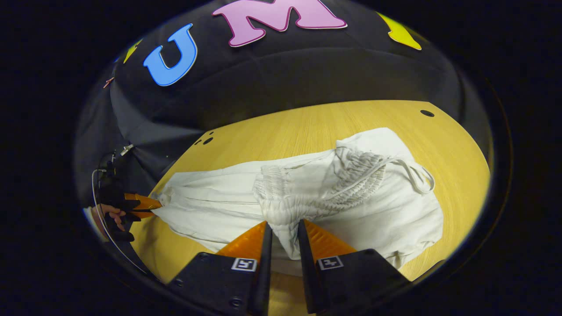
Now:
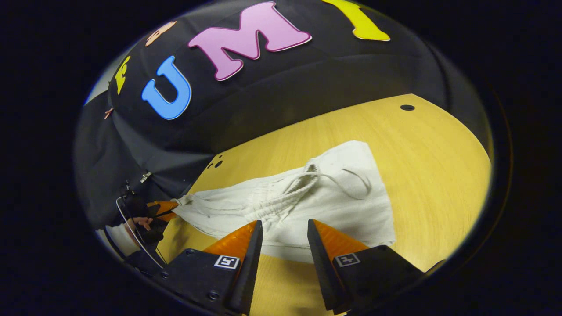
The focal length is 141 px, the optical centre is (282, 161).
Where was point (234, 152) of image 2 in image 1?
[228, 129]
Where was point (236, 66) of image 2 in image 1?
[257, 34]
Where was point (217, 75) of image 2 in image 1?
[232, 41]
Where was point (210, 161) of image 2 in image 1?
[199, 137]
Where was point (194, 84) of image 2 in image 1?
[202, 49]
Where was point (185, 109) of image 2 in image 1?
[185, 74]
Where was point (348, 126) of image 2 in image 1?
[369, 118]
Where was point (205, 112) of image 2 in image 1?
[206, 80]
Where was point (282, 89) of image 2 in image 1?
[302, 66]
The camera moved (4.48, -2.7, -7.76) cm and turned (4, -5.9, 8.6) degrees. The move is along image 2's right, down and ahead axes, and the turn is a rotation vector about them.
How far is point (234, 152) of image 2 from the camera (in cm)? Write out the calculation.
Match in image 1: (228, 129)
Lens distortion: too large to triangulate
Depth by eye ≈ 63.4 cm
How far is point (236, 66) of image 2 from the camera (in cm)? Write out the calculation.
Match in image 1: (257, 34)
Lens distortion: too large to triangulate
Depth by eye ≈ 35.7 cm
